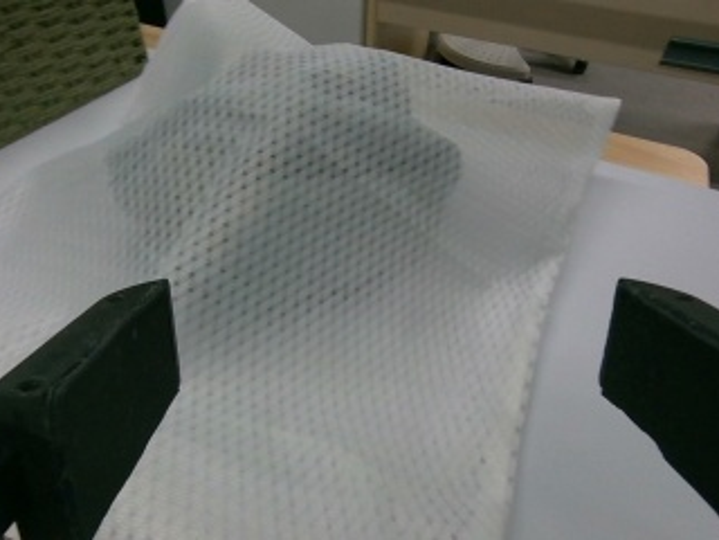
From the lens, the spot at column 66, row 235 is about 29.0 cm away.
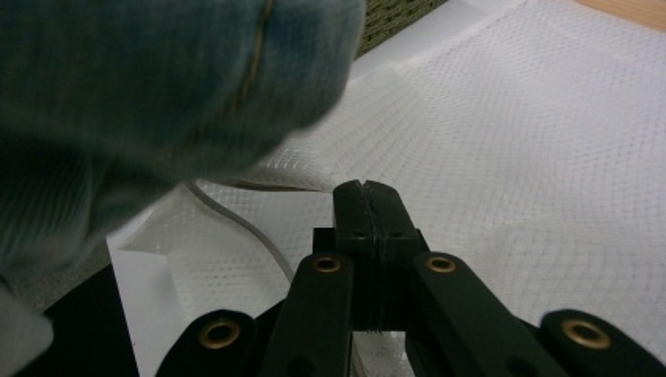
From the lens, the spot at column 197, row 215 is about 29.5 cm away.
